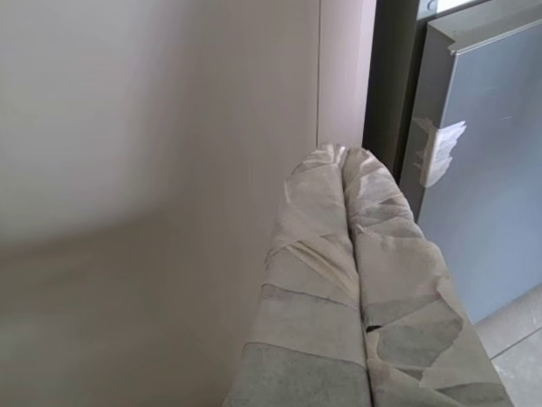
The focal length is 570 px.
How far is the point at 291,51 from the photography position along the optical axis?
523 millimetres

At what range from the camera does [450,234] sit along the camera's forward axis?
30.76 inches

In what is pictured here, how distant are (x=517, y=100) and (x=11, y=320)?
58.3cm

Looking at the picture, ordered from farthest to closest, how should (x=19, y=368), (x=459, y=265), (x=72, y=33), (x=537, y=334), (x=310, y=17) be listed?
(x=537, y=334), (x=459, y=265), (x=19, y=368), (x=310, y=17), (x=72, y=33)

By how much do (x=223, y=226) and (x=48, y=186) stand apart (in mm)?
214

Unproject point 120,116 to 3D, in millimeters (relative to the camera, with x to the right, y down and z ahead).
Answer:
(-122, -71, 466)

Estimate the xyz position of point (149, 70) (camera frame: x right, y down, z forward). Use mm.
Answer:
(-96, -105, 453)

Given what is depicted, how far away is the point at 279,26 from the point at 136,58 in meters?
0.132

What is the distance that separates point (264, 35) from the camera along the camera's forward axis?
1.613 ft

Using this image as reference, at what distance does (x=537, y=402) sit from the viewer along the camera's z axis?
1.095m

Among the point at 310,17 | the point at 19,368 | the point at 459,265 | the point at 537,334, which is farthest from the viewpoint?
the point at 537,334

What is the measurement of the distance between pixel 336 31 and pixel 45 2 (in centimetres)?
26.7

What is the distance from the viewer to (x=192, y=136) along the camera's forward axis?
0.524 m

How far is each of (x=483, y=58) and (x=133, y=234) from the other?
0.385 m

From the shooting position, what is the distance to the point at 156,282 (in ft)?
2.097

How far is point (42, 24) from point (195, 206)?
0.250 meters

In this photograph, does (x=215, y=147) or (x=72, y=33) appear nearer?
(x=72, y=33)

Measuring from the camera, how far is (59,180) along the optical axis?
474 mm

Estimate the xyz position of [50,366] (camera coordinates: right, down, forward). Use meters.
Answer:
(-0.242, 0.179, 0.633)

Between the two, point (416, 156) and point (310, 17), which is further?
point (416, 156)

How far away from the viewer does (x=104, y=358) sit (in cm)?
68.3

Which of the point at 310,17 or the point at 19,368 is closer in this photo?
the point at 310,17

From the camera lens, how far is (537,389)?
1109 mm
